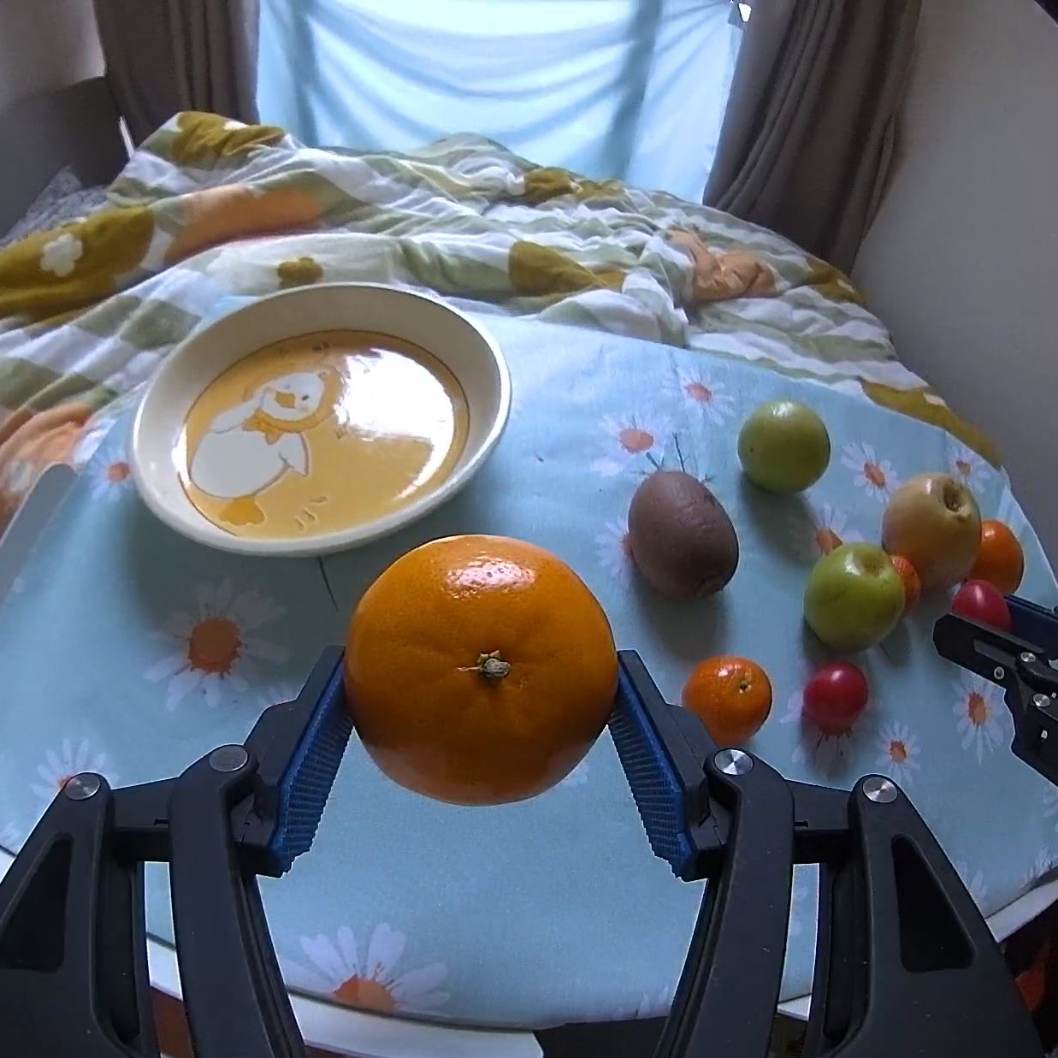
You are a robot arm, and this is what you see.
Operator: If this camera image were flipped horizontally twice, which side of the orange @ (479,654) would the brown kiwi be on: left or right?
Robot: right
Operator: If the arm was aimed at the orange @ (479,654) but stopped at the brown kiwi, on which side of its target did it miss, right or left?
Robot: right
Operator: First claim: the orange @ (479,654) is not nearer the camera than the red fruit @ (836,693). Second claim: the red fruit @ (836,693) is not nearer the camera than the orange @ (479,654). Which is mistaken, the second claim or the first claim?
Robot: the first claim
Operator: Measuring x from the photo's centre, increasing to the right, is the red fruit @ (836,693)'s horizontal error positive or negative?
Robot: positive
